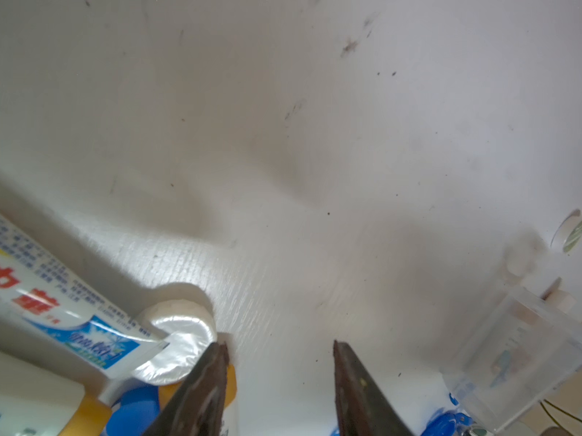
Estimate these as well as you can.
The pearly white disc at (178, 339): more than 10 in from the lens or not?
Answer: no
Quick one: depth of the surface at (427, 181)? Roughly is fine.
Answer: approximately 17 cm
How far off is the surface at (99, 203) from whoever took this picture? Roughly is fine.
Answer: approximately 10 cm
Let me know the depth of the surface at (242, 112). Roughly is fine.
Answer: approximately 11 cm
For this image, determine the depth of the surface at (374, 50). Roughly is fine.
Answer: approximately 12 cm
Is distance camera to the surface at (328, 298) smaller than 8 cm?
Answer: no
